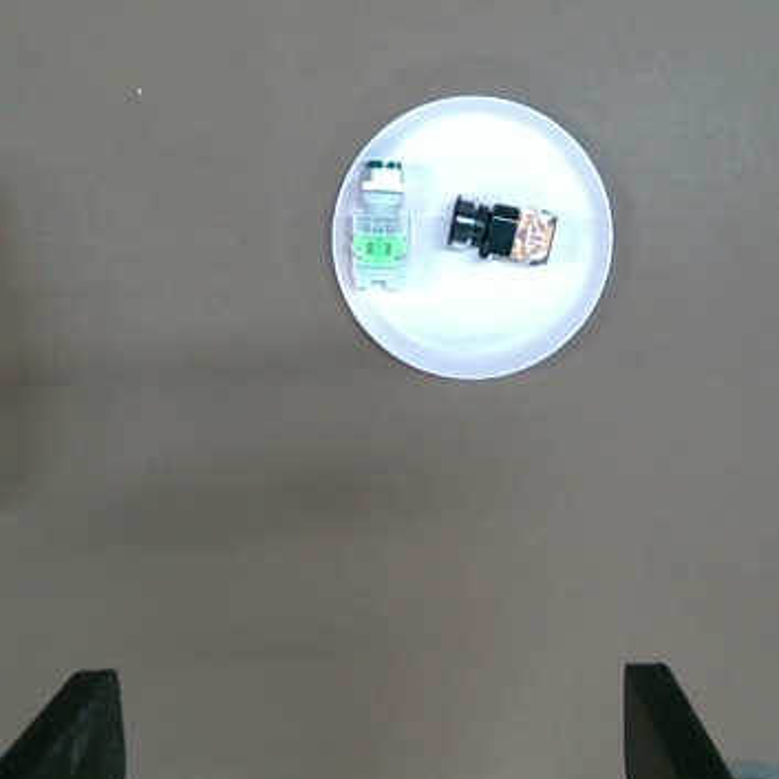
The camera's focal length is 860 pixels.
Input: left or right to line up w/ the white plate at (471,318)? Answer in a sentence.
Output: Horizontally, the white plate at (471,318) is offset from the gripper to the right.
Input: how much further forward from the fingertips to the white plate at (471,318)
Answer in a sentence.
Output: Along the gripper's pointing direction, the white plate at (471,318) lies ahead of the fingertips by 43.2 cm.
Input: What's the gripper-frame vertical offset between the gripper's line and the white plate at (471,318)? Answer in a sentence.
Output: Aligning the fingers with the white plate at (471,318), as seen in the wrist camera, takes a vertical move of 4.7 cm up.
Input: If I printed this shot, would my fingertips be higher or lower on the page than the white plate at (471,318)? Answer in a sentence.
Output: The fingertips are lower in the shot.
